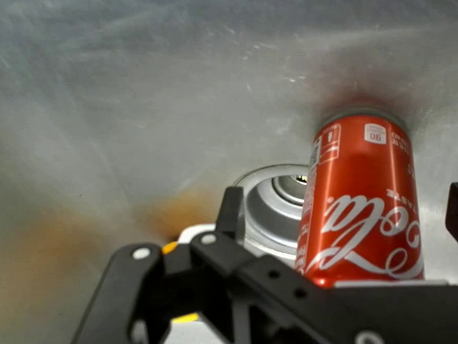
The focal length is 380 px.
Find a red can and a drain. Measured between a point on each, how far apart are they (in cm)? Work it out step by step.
Red can: pixel (363, 202), depth ≈ 16.6 cm
Drain: pixel (276, 210), depth ≈ 33.0 cm
Difference in the image plane ≈ 4.6 cm
Depth difference = 33.0 - 16.6 = 16.4 cm
Distance = sqrt(difference in the image plane^2 + depth difference^2) = sqrt(4.6^2 + 16.4^2) = 17.0 cm
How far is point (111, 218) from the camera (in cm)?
30.5
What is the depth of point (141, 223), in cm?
31.4
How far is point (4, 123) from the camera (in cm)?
22.5
